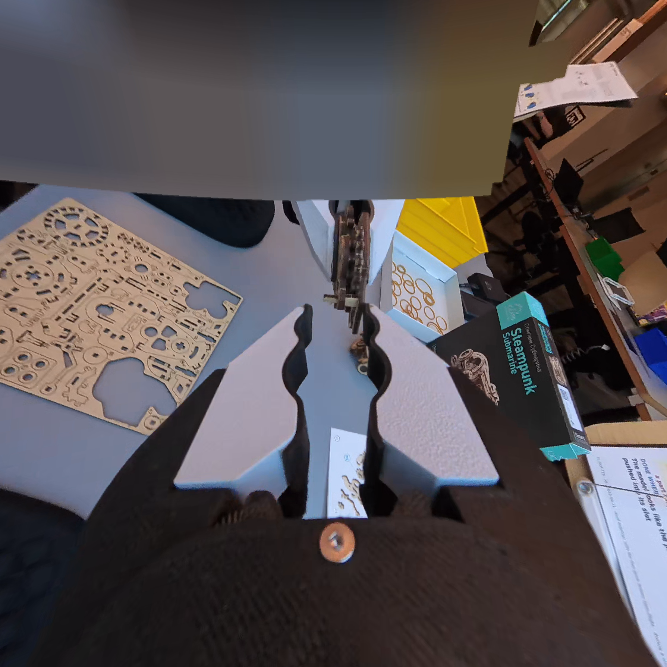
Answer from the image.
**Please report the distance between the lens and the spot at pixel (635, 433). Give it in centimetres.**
The distance between the lens and the spot at pixel (635, 433) is 32.3 centimeters.

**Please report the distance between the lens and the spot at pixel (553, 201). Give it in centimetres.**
The distance between the lens and the spot at pixel (553, 201) is 202.6 centimeters.

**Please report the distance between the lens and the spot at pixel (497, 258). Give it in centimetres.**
The distance between the lens and the spot at pixel (497, 258) is 274.6 centimeters.

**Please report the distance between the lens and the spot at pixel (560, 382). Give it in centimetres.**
The distance between the lens and the spot at pixel (560, 382) is 31.3 centimeters.

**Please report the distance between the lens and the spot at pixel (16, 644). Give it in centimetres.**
The distance between the lens and the spot at pixel (16, 644) is 16.4 centimeters.

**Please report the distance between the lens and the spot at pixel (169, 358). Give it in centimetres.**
The distance between the lens and the spot at pixel (169, 358) is 27.9 centimeters.

